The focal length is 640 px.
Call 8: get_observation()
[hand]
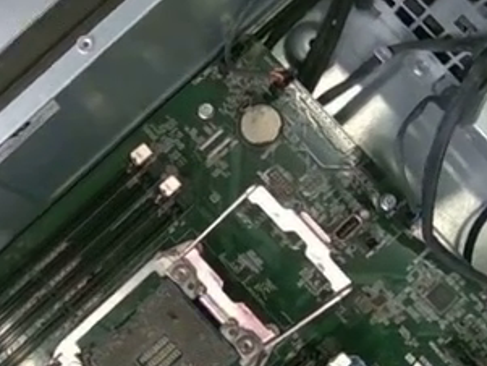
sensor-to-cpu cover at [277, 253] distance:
32 cm.
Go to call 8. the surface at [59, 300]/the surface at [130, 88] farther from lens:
The surface at [59, 300].
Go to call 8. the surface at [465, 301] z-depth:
33 cm.
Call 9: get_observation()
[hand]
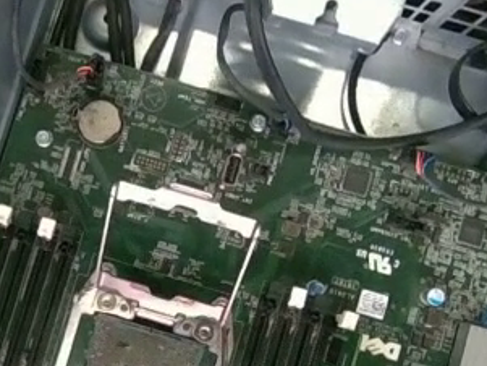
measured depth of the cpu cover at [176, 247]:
30 cm.
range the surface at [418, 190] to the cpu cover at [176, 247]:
12 cm.
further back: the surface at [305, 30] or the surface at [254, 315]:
The surface at [254, 315].
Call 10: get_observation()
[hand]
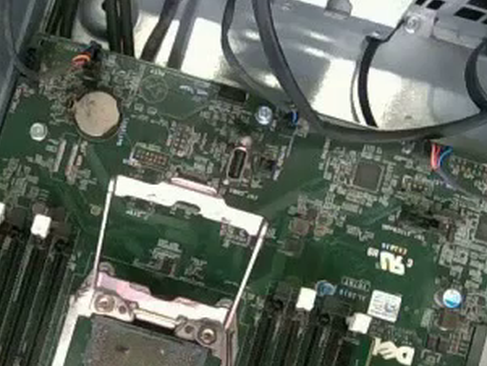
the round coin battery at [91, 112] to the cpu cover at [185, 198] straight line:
7 cm.
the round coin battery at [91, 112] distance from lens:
28 cm.
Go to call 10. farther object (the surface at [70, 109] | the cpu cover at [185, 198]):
The surface at [70, 109].
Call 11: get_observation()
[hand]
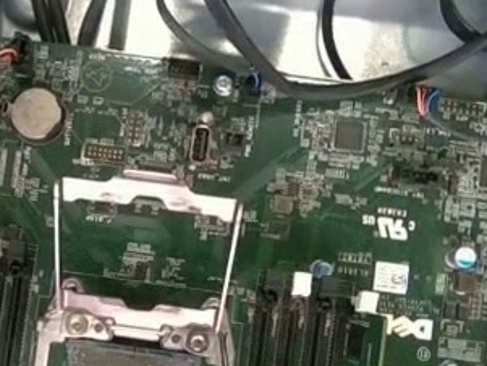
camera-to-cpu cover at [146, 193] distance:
25 cm.
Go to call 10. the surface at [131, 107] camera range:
29 cm.
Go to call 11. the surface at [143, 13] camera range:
27 cm.
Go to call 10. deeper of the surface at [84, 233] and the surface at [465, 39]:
The surface at [465, 39].
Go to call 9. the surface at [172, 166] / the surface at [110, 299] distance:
7 cm.
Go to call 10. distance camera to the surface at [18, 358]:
27 cm.
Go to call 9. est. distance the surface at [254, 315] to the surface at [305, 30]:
13 cm.
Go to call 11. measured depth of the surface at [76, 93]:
25 cm.
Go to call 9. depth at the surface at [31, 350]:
28 cm.
